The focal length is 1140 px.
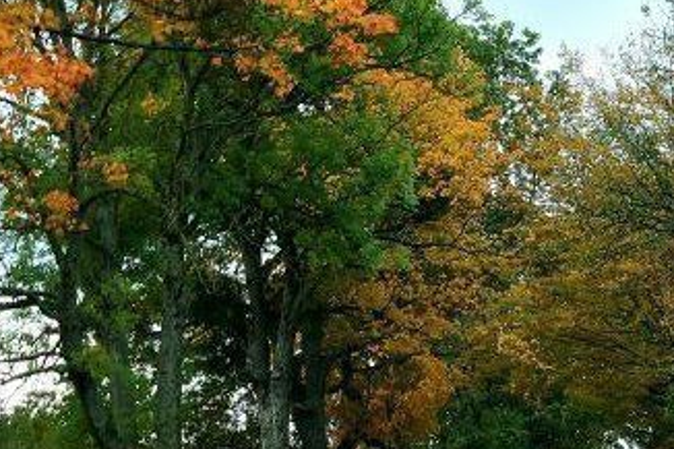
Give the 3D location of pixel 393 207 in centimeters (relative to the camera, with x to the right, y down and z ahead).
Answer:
(148, -43, 2959)

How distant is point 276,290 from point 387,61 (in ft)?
28.4

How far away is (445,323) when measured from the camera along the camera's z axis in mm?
30037

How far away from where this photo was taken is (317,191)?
2326cm

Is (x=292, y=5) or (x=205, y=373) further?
(x=205, y=373)

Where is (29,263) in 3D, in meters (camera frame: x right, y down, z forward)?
(-4.96, 0.65, 19.39)

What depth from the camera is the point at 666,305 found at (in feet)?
83.5

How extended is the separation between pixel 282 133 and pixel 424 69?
3.52m

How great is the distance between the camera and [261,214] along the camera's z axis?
1023 inches

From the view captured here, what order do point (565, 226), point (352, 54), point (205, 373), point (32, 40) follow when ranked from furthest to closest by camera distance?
1. point (205, 373)
2. point (565, 226)
3. point (352, 54)
4. point (32, 40)

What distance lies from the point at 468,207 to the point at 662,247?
33.5 feet

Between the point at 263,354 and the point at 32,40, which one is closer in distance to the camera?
the point at 32,40

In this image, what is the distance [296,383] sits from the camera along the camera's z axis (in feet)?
99.6

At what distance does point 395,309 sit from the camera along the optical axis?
29.6 m

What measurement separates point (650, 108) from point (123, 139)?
10052mm

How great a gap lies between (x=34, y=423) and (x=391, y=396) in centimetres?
1327

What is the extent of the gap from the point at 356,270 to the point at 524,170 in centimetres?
1375

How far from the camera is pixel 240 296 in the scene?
30387 millimetres

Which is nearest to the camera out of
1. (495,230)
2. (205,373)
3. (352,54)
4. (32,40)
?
(32,40)

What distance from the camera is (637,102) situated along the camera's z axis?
2115 cm

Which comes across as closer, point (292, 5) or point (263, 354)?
point (292, 5)

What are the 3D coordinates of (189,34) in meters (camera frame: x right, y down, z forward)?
(-2.33, -3.04, 18.74)

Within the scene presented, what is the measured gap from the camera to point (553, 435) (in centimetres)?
4461
